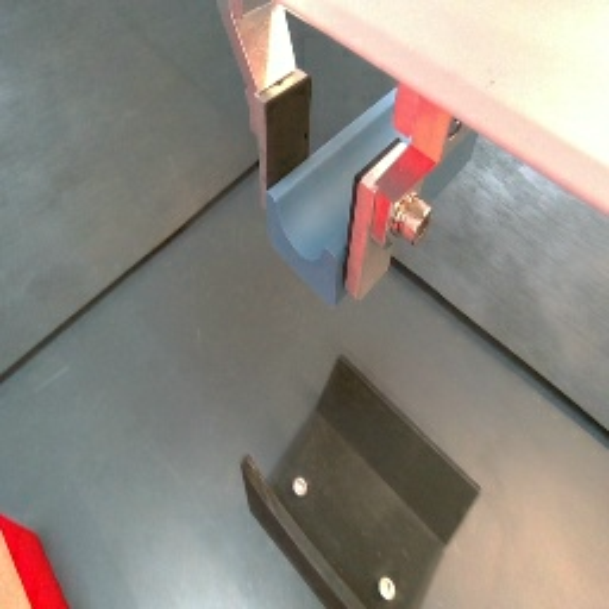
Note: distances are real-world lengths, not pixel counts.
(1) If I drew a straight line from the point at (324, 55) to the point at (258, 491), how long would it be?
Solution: 0.351 meters
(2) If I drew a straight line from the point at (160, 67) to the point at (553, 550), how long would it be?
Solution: 0.461 meters
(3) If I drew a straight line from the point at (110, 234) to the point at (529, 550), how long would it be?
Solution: 0.400 meters
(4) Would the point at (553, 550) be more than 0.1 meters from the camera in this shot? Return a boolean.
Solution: true
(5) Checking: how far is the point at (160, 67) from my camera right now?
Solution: 0.371 meters
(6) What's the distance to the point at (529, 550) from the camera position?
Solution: 0.266 meters
